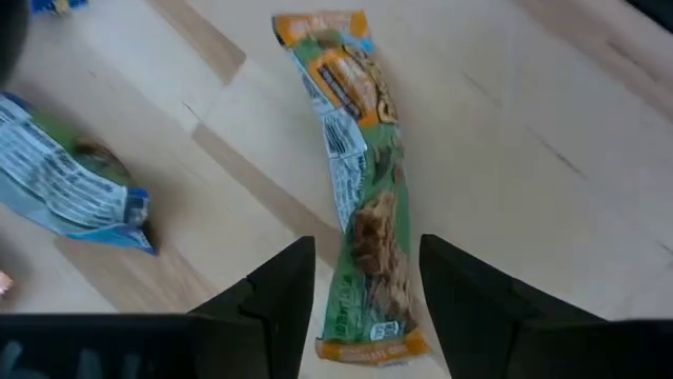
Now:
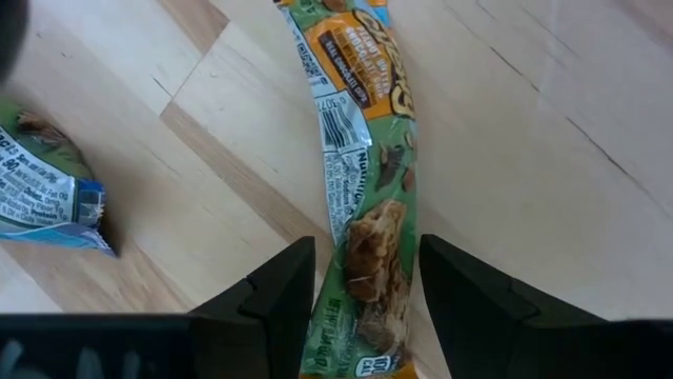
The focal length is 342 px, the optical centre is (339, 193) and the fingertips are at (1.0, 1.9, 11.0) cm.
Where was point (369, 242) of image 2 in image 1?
[371, 226]
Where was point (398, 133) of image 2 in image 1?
[385, 137]
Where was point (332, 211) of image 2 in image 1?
[340, 206]
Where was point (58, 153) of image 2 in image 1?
[110, 168]
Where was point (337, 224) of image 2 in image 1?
[344, 216]
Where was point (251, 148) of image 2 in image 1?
[268, 160]
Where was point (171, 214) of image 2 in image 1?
[201, 217]
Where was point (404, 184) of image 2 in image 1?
[394, 177]
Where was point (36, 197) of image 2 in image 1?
[96, 204]
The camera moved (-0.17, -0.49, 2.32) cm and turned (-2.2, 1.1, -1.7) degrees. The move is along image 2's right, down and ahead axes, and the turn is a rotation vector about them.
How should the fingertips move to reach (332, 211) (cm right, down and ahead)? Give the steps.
In image 1: (340, 206)
Lens distortion: small
Corrected for the turn = (340, 206) rotated by (2.2, -1.1, 1.7) degrees = (333, 193)
Shift in y = 193 - 211 = -18 px
Pixels from centre = 193 - 193 = 0 px
Depth = (focal length * move down - pixels from centre * move ahead) / shift = (342 * (-0.49) - 0 * 2.32) / (-18) = (-167.58 - 0) / (-18) = -167.58 / (-18) = 9.3 cm
Right of the camera = (x - centre x) * depth / focal length = (332 - 339) * 9.3 / 342 = -0.2 cm
Down from the camera = (y - centre y) * depth / focal length = (211 - 193) * 9.3 / 342 = 0.5 cm
Offset = (right, down, depth) - fingertips = (-0.2, 0.5, 9.3) - (1.0, 1.9, 11.0) = (-1.2, -1.4, -1.7) cm
Between the fingers? no
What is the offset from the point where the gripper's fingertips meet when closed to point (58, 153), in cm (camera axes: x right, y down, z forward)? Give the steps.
In image 1: (110, 168)
Lens distortion: small
Corrected for the turn = (110, 168) rotated by (2.2, -1.1, 1.7) degrees = (100, 147)
Shift in x = 100 - 58 = 42 px
Pixels from centre = 100 - 339 = -239 px
Depth = (focal length * move right - pixels from centre * move ahead) / shift = (342 * (-0.17) - (-239) * 2.32) / 42 = (-58.14 - (-554.48)) / 42 = 496.34 / 42 = 11.8 cm
Right of the camera = (x - centre x) * depth / focal length = (58 - 339) * 11.8 / 342 = -9.7 cm
Down from the camera = (y - centre y) * depth / focal length = (153 - 193) * 11.8 / 342 = -1.4 cm
Offset = (right, down, depth) - fingertips = (-9.7, -1.4, 11.8) - (1.0, 1.9, 11.0) = (-10.7, -3.3, 0.8) cm
Between the fingers? no
